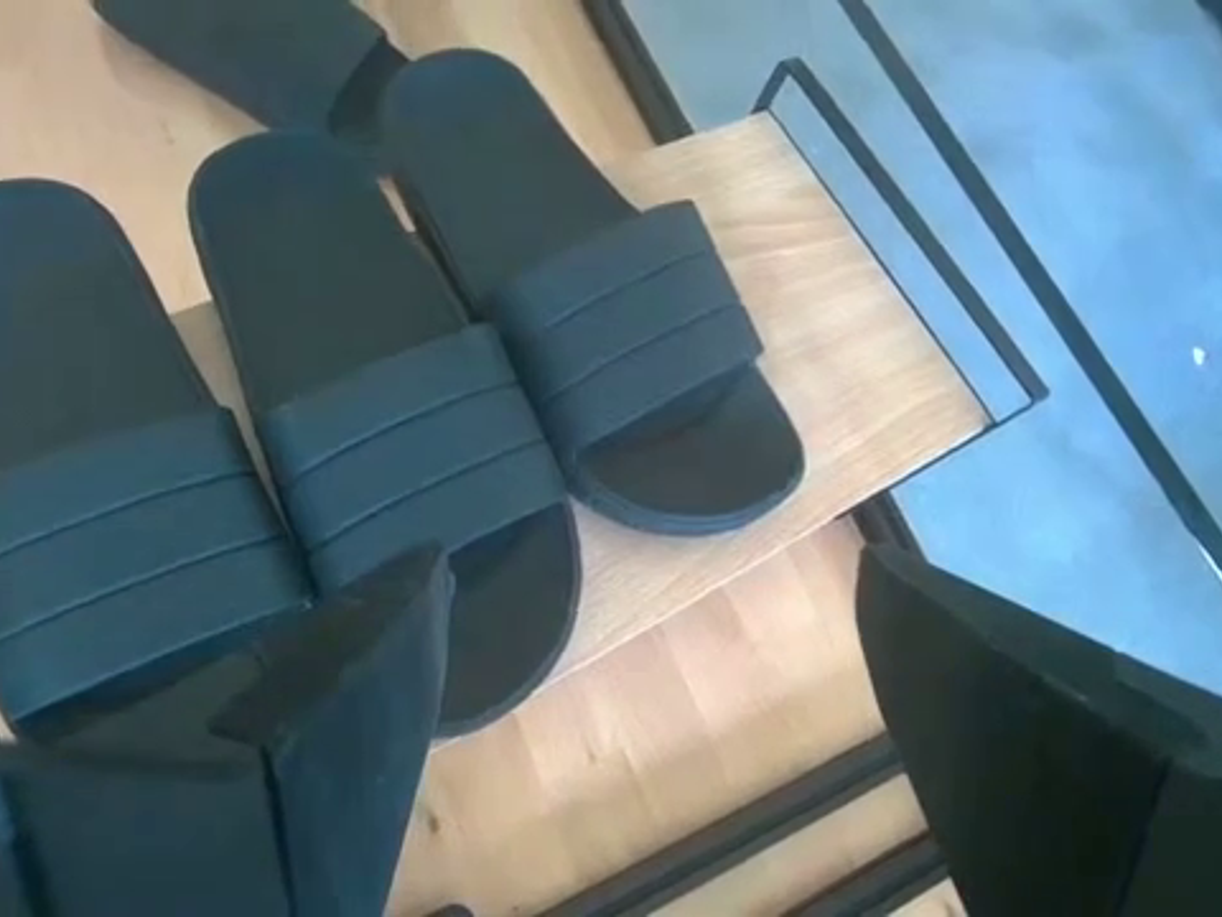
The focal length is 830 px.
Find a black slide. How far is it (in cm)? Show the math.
Position in the image: (411, 459)
Edges: (274, 470), (510, 369)
Span in pixels = √((510 - 274)² + (470 - 369)²) = 257 px
Real span ≈ 7.6 cm
Distance from the camera = focal length × real span / span in pixels = 830 × 7.6 / 257 = 24.5 cm
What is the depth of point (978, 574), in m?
1.594
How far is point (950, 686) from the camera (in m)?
0.082
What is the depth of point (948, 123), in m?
2.043
